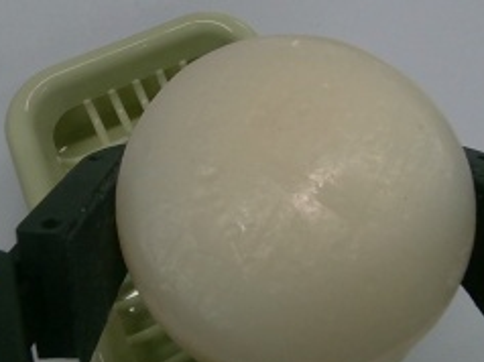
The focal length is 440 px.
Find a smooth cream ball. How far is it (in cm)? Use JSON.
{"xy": [295, 192], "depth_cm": 6.7}
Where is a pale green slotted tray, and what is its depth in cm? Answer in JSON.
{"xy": [78, 106], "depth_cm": 14.5}
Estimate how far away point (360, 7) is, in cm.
19.4
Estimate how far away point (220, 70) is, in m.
0.08
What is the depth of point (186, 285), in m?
0.07
